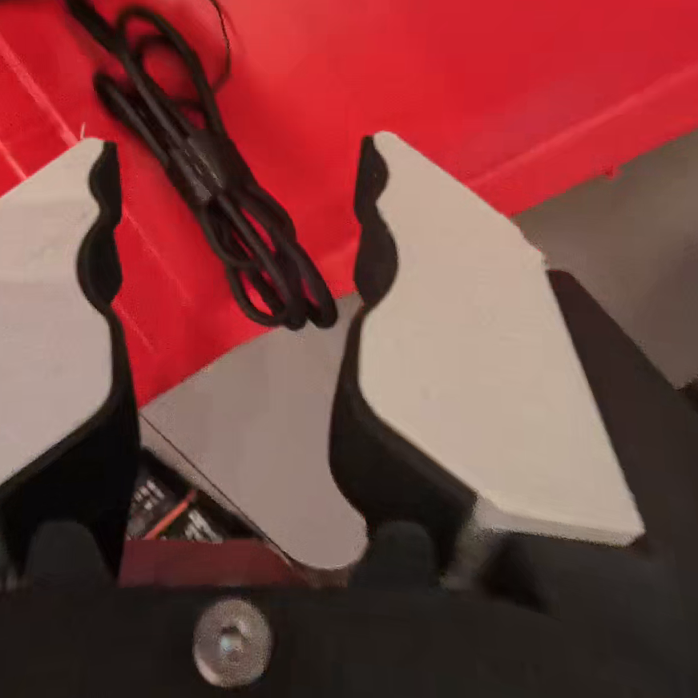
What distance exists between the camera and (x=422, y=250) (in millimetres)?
96

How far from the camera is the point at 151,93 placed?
192mm

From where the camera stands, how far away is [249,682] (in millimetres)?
54

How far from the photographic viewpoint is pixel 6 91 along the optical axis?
0.597ft

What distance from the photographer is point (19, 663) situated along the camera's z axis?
2.01 inches

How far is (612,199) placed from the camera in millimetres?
228
